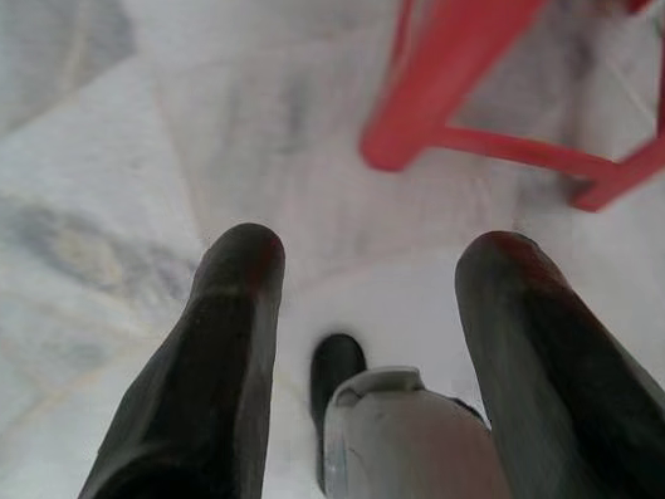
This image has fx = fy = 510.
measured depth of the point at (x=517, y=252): 9.1 cm
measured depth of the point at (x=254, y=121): 67.8 cm
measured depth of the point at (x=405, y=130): 54.3 cm
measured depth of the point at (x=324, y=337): 64.8 cm
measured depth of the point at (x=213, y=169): 66.9 cm
